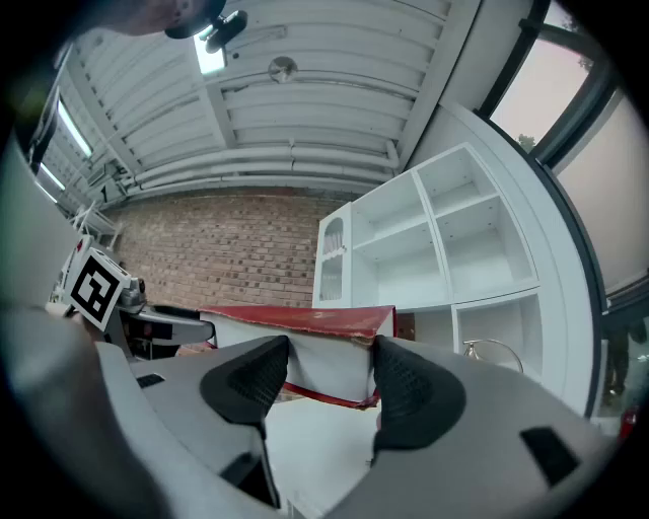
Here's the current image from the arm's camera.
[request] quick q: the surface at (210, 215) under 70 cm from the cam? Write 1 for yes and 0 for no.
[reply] 0
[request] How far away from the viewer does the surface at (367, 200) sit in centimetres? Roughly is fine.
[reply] The surface at (367, 200) appears at a camera distance of 89 cm.
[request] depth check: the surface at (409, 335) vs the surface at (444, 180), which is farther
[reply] From the camera's viewpoint, the farther of the surface at (409, 335) and the surface at (444, 180) is the surface at (409, 335).
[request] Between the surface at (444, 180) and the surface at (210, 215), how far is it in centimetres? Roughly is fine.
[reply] The surface at (210, 215) and the surface at (444, 180) sit about 203 cm from each other.
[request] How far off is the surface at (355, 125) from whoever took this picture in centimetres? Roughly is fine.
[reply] In camera coordinates, the surface at (355, 125) has a depth of 127 cm.
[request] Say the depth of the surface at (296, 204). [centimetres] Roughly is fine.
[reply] The surface at (296, 204) appears at a camera distance of 151 cm.
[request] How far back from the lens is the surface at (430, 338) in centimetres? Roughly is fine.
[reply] Relative to the camera, the surface at (430, 338) sits at a depth of 96 cm.
